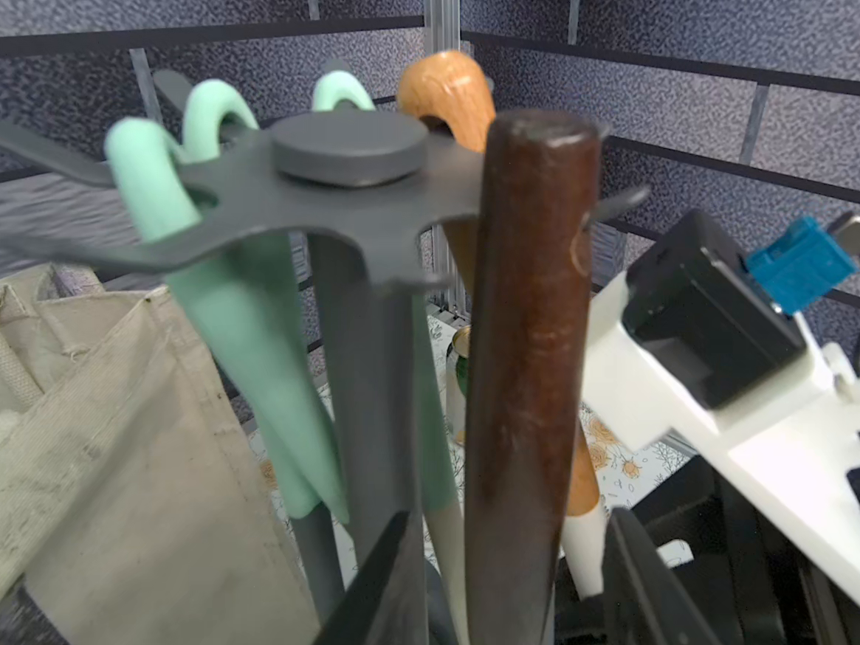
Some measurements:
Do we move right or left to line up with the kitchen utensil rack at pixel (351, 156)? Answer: left
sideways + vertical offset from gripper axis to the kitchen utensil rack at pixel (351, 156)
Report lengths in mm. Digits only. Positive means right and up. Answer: -24, 65
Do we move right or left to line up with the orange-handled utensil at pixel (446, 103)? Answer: left
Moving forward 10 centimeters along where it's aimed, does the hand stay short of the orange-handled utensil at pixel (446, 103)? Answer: no
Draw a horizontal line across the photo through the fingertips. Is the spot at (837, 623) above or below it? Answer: below
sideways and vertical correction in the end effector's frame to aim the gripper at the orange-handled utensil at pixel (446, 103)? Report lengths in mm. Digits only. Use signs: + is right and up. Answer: -12, 66
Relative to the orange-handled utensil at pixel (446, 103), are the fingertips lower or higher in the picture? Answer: lower
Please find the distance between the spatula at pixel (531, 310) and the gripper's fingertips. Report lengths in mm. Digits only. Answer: 46
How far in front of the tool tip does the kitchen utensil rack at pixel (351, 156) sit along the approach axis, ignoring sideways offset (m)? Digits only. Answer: 0.014
